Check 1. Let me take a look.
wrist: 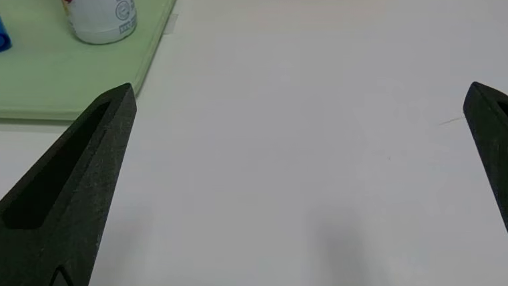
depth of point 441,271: 19.6 cm.
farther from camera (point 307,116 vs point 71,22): Point 71,22.
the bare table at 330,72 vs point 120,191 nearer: Point 120,191.
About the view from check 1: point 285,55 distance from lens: 31.4 cm.
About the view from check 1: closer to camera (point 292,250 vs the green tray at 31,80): Point 292,250.
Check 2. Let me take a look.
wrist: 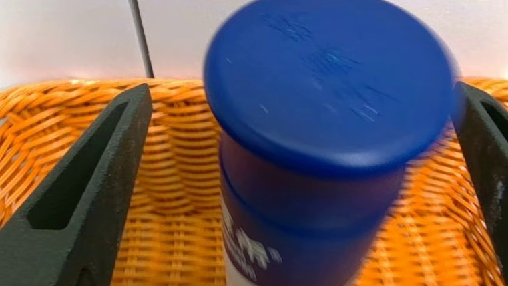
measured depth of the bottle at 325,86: 8.6 cm.
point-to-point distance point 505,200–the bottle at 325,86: 4.7 cm.
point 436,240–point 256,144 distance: 21.4 cm.
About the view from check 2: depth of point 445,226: 26.1 cm.
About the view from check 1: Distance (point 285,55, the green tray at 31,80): 17.5 cm.
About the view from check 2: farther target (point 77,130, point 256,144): Point 77,130.
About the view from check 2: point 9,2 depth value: 19.0 cm.
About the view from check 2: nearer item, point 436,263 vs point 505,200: Point 505,200.
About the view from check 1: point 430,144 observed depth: 25.1 cm.
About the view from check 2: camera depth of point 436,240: 25.6 cm.
